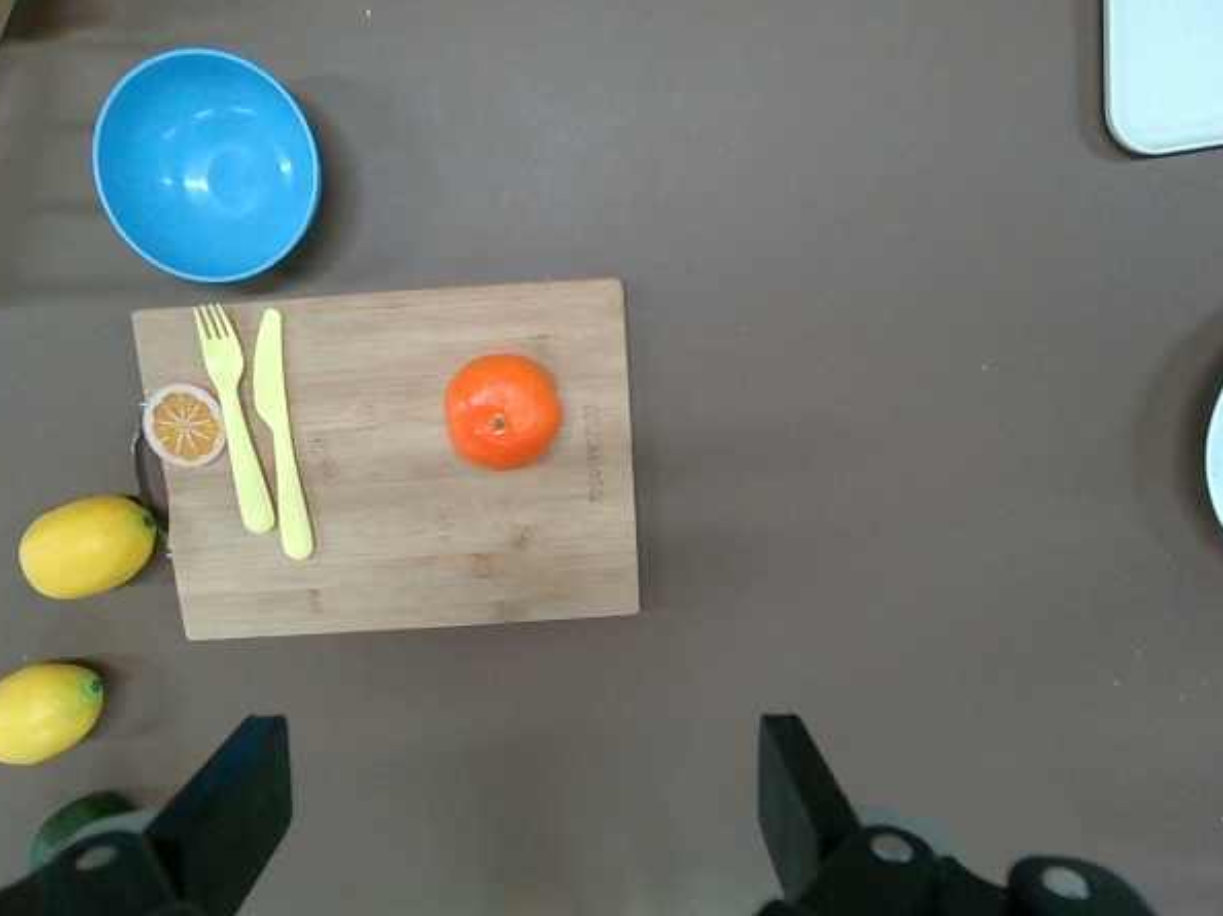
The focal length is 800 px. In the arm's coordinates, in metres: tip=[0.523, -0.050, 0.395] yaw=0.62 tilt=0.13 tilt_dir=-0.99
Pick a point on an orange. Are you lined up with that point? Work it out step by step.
Orange: at (503, 410)
Where the gripper would land: (564, 398)
Error right in the image ~ -0.036 m
Error up in the image ~ 0.003 m
Image right, in the arm's axes = (cos(yaw), sin(yaw)) = (cos(0.62), sin(0.62)) = (0.814, 0.581)
Image up, in the arm's axes = (-sin(yaw), cos(yaw)) = (-0.581, 0.814)
Move = error right * image right + error up * image up = -0.036 * (0.814, 0.581) + 0.003 * (-0.581, 0.814) = (-0.031, -0.018) m
New position = tip + move = (0.523, -0.050) + (-0.031, -0.018) = (0.492, -0.068) m
Distance to move = sqrt((-0.031)**2 + (-0.018)**2) = 0.036 m
Lined up (within 0.02 m)? 0.036 >= 0.02, so no
